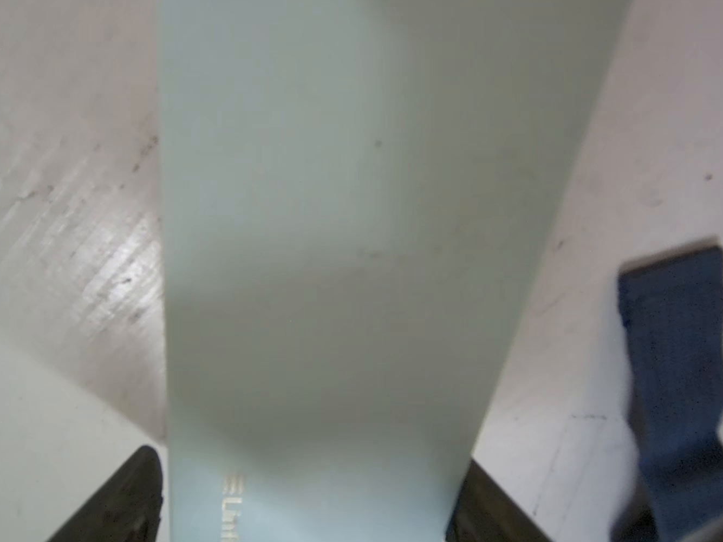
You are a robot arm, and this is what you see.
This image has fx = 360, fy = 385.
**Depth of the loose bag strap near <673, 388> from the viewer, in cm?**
11.8cm

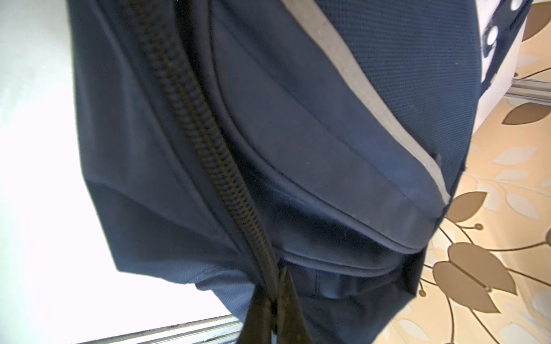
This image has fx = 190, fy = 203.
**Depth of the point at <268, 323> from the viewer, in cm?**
6.4cm

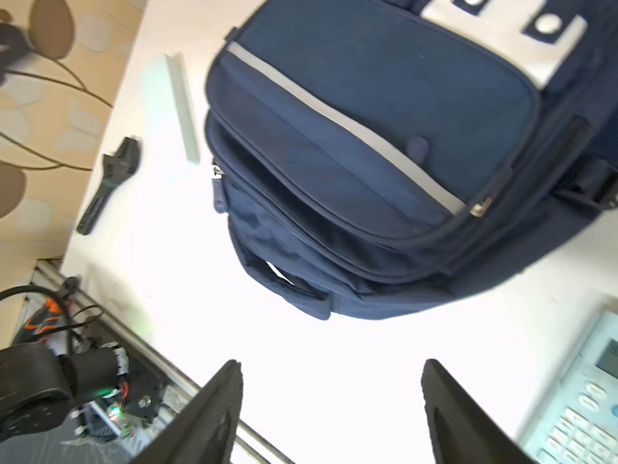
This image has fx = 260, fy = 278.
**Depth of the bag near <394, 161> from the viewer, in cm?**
18.2cm

